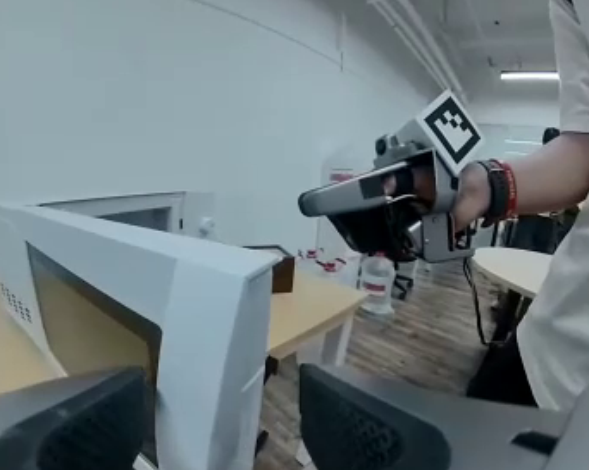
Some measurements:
- How far back from the lens is the point at (2, 338)?
a: 2.9 feet
b: 0.5 feet
c: 1.6 feet
d: 0.9 feet
- d: 0.9 feet
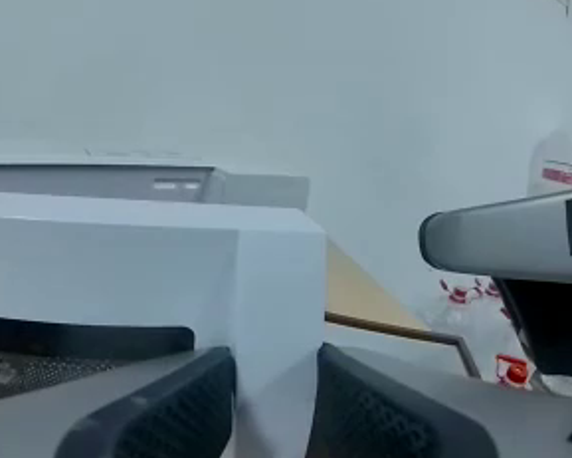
- How far back from the lens is the point at (129, 125)?
a: 1.7 feet
b: 5.2 feet
c: 3.0 feet
d: 1.0 feet
- c: 3.0 feet
